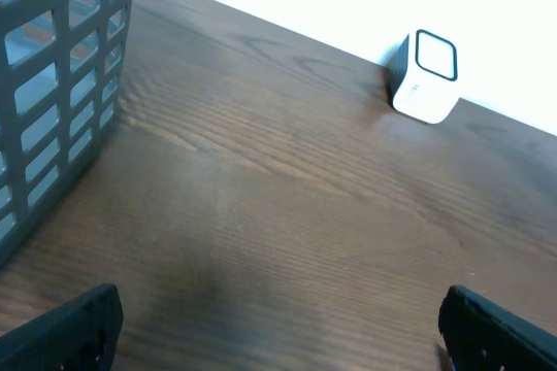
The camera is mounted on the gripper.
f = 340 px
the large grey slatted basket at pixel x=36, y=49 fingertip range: 13.1 centimeters.
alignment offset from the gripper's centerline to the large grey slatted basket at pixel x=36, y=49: 9.3 centimeters left, then 6.3 centimeters up.
